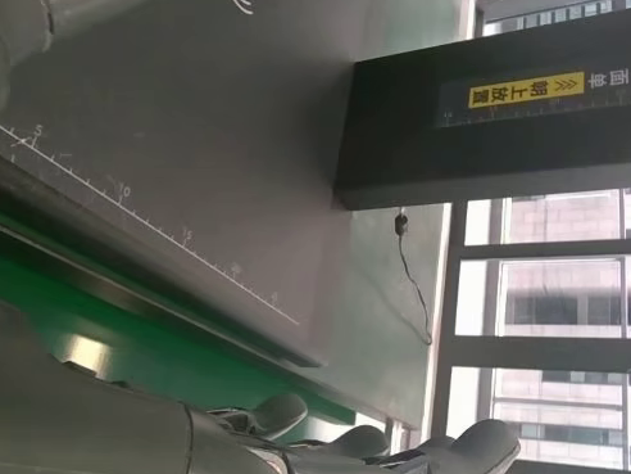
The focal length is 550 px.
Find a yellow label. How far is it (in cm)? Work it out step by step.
Pixel: (552, 86)
Edge pixels: (470, 98), (584, 82)
Span in the image = sqrt((584 - 470)^2 + (98 - 82)^2) = 115 px
True span ≈ 9.0 cm
Depth = focal length * true span / span in the image = 550 * 9.0 / 115 = 43.0 cm
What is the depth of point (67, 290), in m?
0.316
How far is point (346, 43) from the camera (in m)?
0.515
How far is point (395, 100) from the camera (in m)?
0.494
